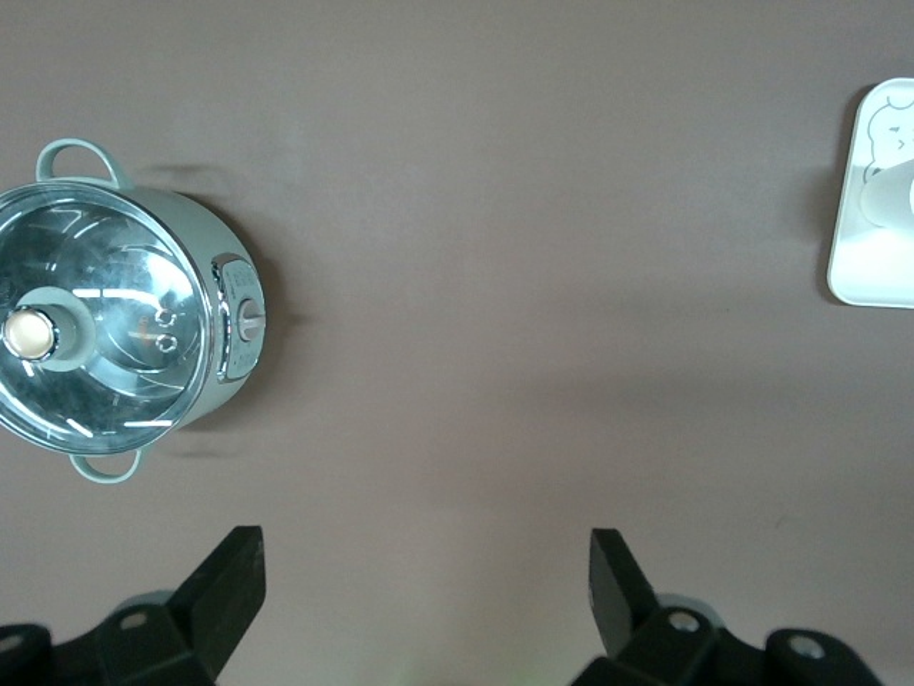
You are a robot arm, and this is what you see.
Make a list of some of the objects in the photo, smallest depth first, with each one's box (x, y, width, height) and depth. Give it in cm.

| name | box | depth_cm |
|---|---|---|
| electric cooking pot | [0, 139, 266, 344] | 55.0 |
| white tray | [828, 79, 86, 230] | 56.7 |

